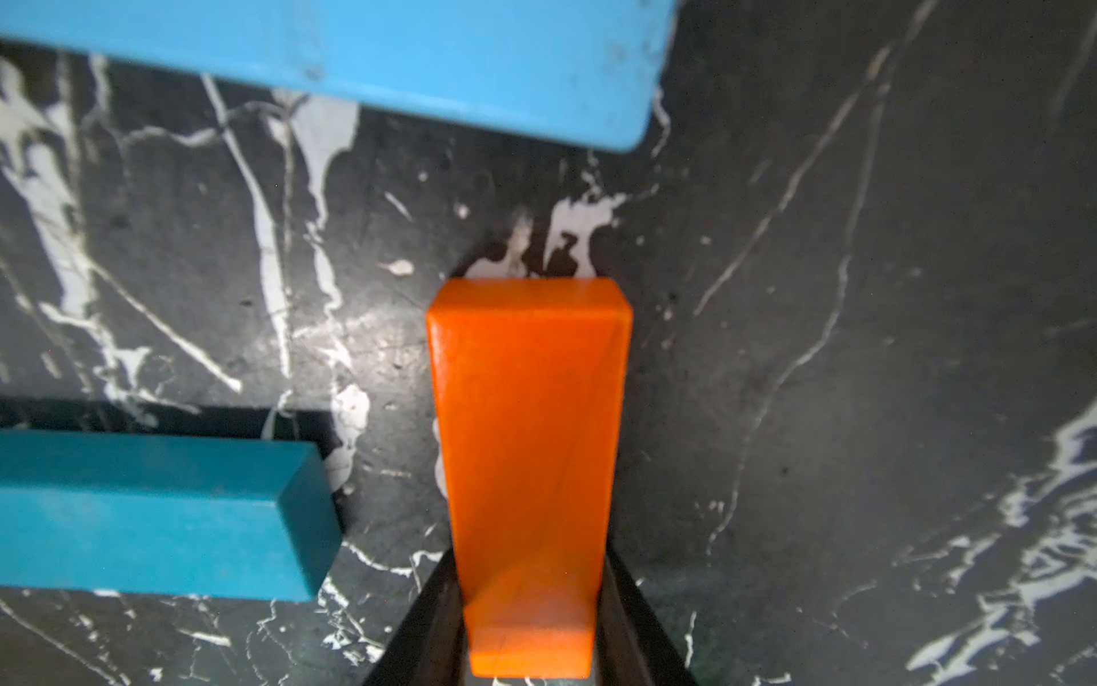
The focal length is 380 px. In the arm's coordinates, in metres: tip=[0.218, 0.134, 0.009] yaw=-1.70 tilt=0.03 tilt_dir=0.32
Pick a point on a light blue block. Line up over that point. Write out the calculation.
Light blue block: pixel (173, 515)
Spot straight below the gripper: (537, 566)
Gap right in the picture ≈ -0.067 m
Gap up in the picture ≈ 0.030 m
Picture right, in the arm's axes = (cos(yaw), sin(yaw)) = (cos(-1.70), sin(-1.70)) = (-0.129, -0.992)
Picture up, in the arm's axes = (-sin(yaw), cos(yaw)) = (0.992, -0.129)
Move = gap right * picture right + gap up * picture up = -0.067 * (-0.129, -0.992) + 0.030 * (0.992, -0.129) = (0.038, 0.063) m
Target = tip + move = (0.218, 0.134) + (0.038, 0.063) = (0.256, 0.197) m
Distance to move = sqrt(0.038^2 + 0.063^2) = 0.074 m
Lined up already (within 0.02 m)? 0.074 >= 0.02, so no
